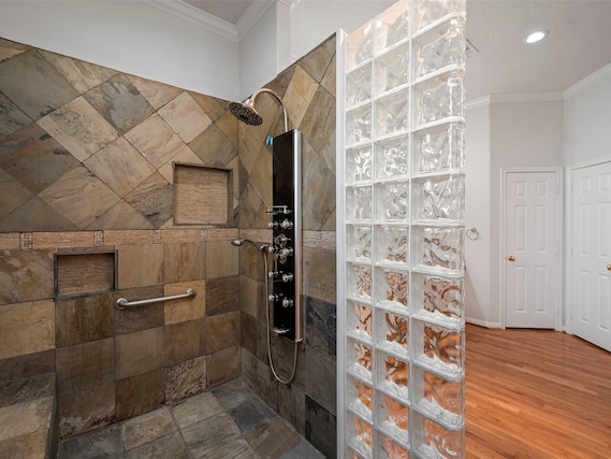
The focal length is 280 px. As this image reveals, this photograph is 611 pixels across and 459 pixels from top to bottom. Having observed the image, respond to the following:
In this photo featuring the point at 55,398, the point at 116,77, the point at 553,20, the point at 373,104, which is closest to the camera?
the point at 373,104

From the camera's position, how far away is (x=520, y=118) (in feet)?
11.4

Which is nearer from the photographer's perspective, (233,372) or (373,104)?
(373,104)

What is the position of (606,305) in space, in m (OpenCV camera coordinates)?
(3.17, 0.80, 2.83)

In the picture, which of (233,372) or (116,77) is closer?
(116,77)

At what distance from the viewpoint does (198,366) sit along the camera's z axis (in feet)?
7.01

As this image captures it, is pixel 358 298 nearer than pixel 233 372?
Yes

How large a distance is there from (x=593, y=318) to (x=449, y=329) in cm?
333

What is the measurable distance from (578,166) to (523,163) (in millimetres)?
521

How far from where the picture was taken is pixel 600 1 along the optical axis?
2.00 m

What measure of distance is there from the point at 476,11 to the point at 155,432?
3733 mm

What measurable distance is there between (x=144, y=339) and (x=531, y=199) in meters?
4.38

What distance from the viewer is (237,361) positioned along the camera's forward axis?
2.33 m

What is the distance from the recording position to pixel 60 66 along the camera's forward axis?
1684 mm

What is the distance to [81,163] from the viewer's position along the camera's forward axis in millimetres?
1738

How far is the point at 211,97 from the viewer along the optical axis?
7.18ft

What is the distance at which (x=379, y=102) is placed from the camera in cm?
126

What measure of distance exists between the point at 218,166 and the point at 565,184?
4.05m

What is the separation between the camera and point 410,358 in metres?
1.13

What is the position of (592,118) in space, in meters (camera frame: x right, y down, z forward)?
(3.20, -1.23, 3.01)

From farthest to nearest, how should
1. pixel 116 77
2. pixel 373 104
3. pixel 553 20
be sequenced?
pixel 553 20 → pixel 116 77 → pixel 373 104

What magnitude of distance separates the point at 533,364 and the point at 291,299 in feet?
8.37

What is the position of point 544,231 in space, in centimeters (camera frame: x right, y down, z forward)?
(302, 3, 342)
